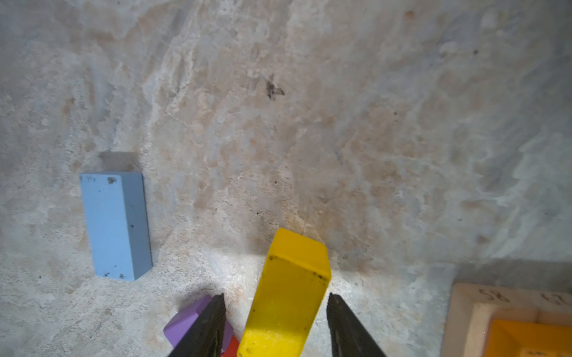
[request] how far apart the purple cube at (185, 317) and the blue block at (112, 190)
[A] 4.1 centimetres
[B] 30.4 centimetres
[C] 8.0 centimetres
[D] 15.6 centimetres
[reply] [C] 8.0 centimetres
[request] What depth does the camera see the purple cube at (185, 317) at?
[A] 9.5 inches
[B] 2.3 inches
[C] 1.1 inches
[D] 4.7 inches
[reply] [D] 4.7 inches
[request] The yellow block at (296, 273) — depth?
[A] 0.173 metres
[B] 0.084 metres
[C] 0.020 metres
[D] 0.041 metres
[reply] [B] 0.084 metres
